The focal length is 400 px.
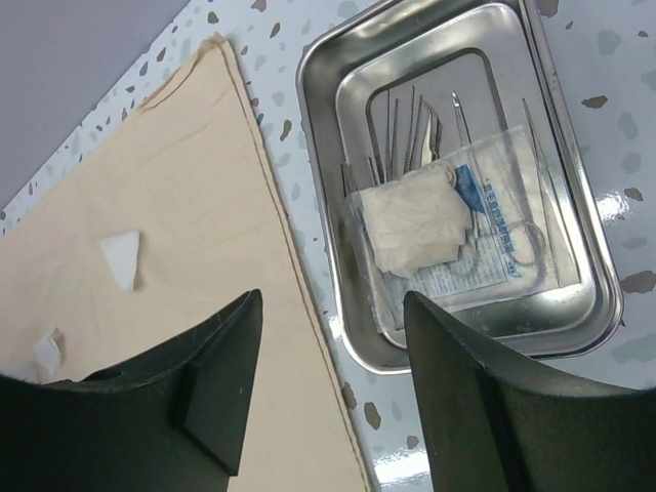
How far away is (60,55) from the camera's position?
438mm

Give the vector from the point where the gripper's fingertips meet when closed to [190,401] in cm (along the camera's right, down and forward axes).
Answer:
(-2.6, 1.0, -7.3)

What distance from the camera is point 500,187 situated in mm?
263

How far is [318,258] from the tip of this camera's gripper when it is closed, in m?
0.184

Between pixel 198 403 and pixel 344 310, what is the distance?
0.191 m

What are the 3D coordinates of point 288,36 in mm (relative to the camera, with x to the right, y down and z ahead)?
(-43, -193, 358)

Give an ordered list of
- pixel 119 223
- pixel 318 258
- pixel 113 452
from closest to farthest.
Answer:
pixel 113 452
pixel 318 258
pixel 119 223

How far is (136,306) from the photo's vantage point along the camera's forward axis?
1.449 feet

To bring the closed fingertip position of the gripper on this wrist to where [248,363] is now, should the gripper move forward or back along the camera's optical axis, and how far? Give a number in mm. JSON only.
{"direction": "back", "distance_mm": 25}

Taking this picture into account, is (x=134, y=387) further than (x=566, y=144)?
No

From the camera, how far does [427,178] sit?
27.1cm

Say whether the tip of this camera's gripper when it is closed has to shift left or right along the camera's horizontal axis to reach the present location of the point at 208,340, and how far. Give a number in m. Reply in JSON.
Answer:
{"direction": "left", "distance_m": 0.029}

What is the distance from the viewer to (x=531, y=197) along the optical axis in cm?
25.3

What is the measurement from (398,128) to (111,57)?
369 millimetres

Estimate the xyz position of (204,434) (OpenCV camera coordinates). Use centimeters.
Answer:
(-2.8, 3.8, 8.4)

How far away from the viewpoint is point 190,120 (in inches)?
16.16

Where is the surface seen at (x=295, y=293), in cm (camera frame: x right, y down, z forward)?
(-3.4, 3.4, 33.6)

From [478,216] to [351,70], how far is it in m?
0.156

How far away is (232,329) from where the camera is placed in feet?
0.348

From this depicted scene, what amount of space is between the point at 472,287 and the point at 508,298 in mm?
24

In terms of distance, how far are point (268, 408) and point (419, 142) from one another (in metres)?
0.251

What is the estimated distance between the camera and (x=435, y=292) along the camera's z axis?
282mm

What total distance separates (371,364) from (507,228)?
124 mm

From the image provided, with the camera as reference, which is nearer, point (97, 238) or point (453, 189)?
point (453, 189)

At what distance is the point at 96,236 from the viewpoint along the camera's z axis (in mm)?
485

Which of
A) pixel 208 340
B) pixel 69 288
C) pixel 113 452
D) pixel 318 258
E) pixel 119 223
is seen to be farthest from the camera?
pixel 69 288

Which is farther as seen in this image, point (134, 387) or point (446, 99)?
point (446, 99)
